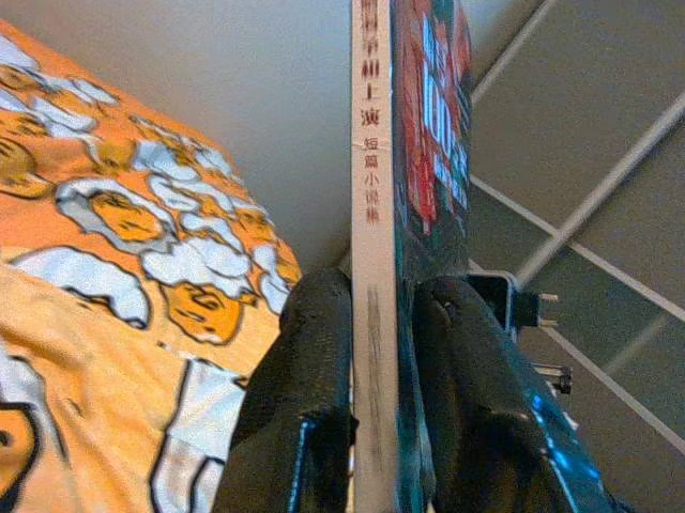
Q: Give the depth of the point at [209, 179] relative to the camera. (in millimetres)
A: Its depth is about 1052 mm.
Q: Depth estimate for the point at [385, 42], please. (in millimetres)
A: It's roughly 88 mm from the lens.
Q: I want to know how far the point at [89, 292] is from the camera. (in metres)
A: The camera is 0.468 m from the point at [89, 292].
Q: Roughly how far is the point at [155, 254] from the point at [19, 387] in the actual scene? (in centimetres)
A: Best guess: 34.5 cm.
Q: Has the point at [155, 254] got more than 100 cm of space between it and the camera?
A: No.
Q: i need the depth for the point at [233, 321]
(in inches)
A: Around 24.1 in.
